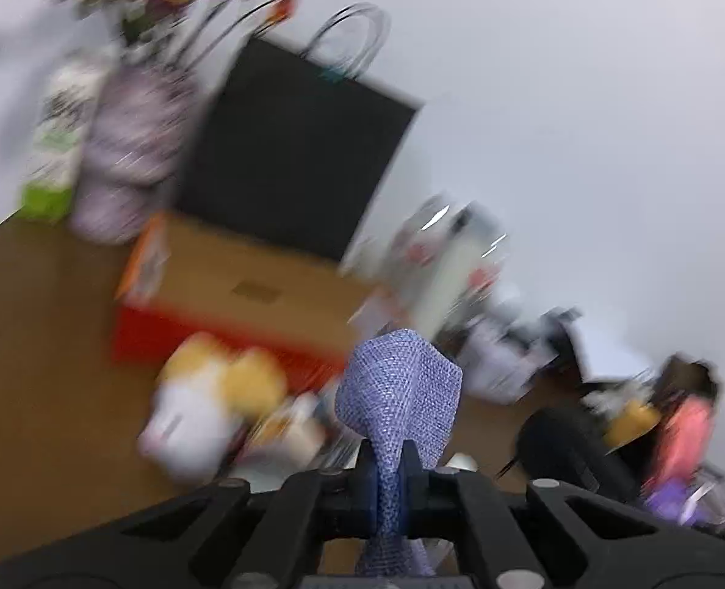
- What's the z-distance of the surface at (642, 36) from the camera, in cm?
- 68.4 cm
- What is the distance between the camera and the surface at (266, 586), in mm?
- 56 mm
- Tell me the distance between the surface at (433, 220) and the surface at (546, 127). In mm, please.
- 279 mm
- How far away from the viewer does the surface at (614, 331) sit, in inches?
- 39.7 in
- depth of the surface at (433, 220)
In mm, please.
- 748 mm
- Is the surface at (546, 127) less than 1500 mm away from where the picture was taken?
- Yep
